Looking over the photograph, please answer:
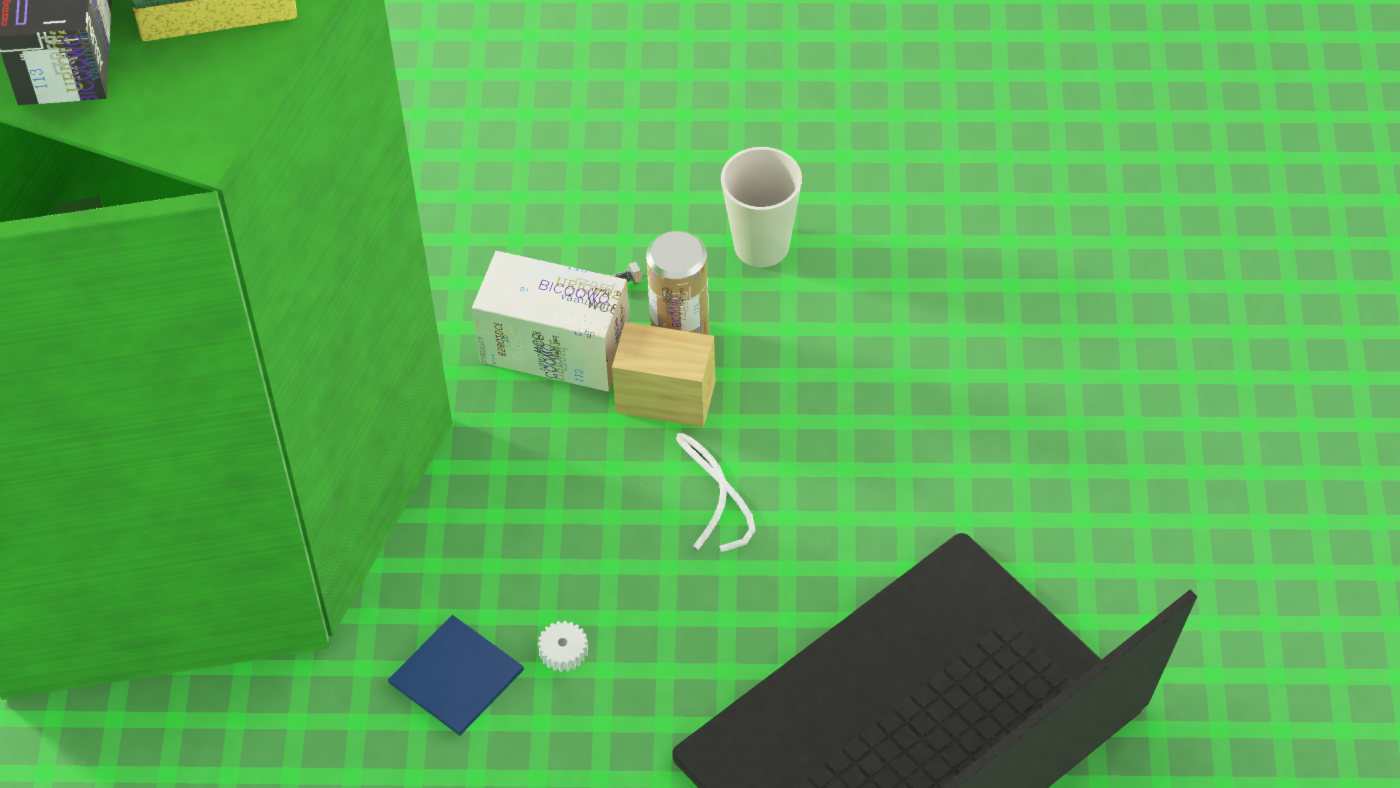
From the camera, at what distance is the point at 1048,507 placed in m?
2.528

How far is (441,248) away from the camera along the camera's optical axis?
270.7cm

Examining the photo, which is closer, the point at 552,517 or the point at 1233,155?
the point at 552,517

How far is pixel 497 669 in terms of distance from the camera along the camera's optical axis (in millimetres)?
2440

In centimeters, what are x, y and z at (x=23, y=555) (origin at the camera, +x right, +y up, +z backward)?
(-53.0, -12.6, -226.9)

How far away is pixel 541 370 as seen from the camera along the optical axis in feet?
8.569

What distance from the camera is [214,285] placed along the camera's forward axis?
80.23 inches

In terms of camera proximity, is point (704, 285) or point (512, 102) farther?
point (512, 102)

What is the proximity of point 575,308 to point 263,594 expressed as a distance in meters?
0.392

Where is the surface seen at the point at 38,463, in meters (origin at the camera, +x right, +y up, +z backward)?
(-0.496, -0.052, -2.174)

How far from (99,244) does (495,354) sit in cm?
67.4

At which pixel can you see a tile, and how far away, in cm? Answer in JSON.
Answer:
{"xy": [456, 674], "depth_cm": 243.8}

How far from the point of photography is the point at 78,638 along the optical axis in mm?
2380

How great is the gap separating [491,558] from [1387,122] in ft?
3.166

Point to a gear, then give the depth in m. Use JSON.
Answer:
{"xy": [569, 643], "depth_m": 2.444}

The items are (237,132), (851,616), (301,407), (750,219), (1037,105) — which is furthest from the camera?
(1037,105)

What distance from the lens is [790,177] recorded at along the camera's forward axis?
2.645 meters

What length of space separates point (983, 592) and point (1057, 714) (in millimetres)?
286

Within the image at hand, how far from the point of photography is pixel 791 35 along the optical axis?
2851 mm
